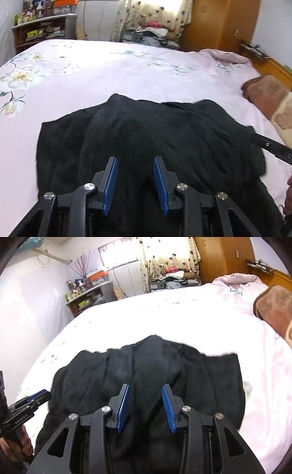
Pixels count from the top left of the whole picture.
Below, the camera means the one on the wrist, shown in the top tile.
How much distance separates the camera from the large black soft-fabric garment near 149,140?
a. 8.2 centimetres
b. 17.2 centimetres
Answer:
b
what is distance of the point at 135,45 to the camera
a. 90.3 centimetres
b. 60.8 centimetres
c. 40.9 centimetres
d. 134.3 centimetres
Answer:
a
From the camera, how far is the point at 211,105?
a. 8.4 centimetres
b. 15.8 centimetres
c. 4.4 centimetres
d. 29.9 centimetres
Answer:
d
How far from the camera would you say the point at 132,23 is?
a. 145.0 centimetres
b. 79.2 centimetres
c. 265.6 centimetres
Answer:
a
